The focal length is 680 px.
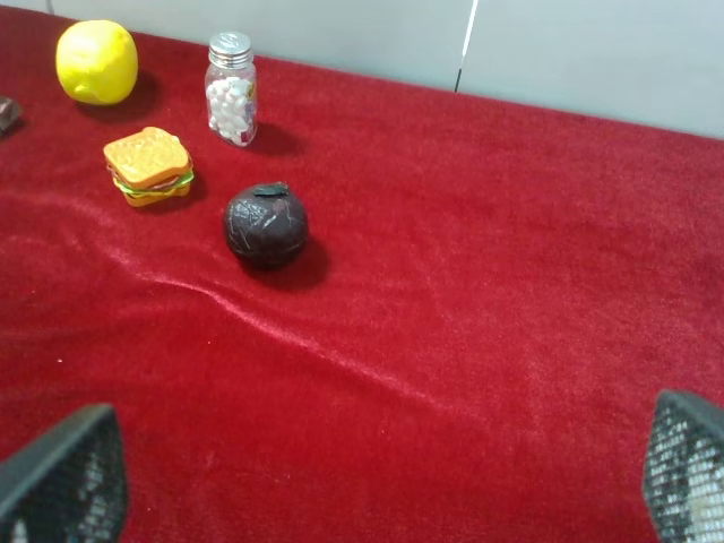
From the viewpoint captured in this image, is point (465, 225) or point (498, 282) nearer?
point (498, 282)

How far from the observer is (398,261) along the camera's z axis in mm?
502

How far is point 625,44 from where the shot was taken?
62.0 centimetres

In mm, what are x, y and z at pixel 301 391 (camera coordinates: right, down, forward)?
(-36, 73, 424)

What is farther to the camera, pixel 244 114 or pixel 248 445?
pixel 244 114

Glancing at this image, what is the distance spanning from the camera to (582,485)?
39.9cm

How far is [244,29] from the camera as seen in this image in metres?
0.67

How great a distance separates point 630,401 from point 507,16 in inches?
14.24

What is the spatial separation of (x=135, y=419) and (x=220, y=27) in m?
0.42

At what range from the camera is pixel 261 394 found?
42.1cm

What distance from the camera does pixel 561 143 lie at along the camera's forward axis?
2.004 feet

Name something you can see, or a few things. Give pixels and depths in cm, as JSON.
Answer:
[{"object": "pill jar", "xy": [231, 89], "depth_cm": 53.5}]

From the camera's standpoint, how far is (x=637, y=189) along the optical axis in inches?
22.70

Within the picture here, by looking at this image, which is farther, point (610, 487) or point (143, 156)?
point (143, 156)

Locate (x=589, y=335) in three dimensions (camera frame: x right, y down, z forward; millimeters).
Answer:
(159, 42, 471)

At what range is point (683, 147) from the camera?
2.034 ft

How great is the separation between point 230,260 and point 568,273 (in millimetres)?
248

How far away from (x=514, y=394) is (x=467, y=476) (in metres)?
0.07
